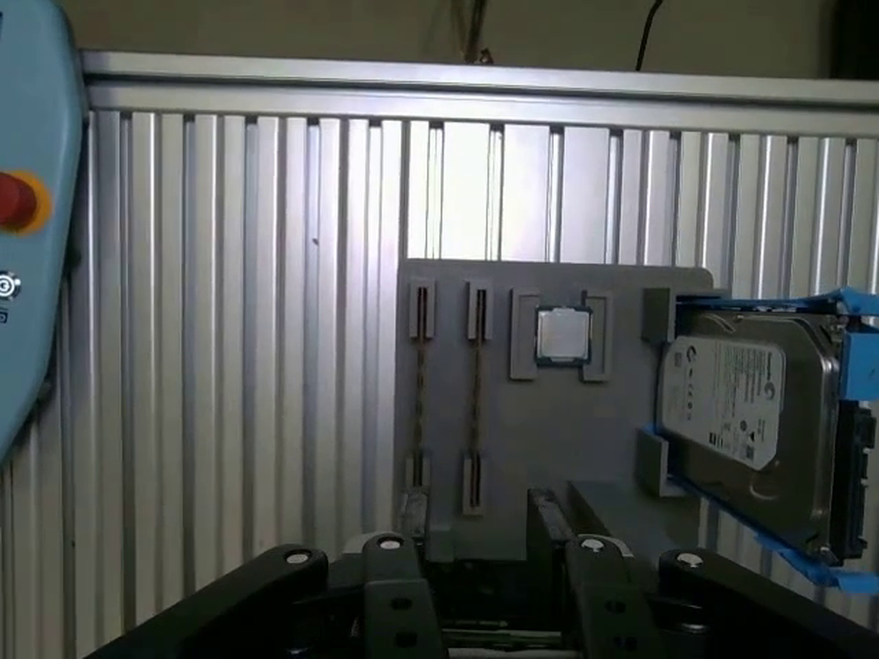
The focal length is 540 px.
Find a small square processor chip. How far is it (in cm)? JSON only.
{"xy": [562, 334], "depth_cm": 34.1}
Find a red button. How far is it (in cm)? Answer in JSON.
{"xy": [11, 199], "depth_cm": 29.8}
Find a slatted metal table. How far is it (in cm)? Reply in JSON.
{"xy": [249, 345], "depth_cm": 35.6}
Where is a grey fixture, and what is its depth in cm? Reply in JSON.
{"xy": [550, 455], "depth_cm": 35.7}
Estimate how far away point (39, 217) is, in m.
0.316
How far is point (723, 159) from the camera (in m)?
0.355
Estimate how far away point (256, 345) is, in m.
0.356
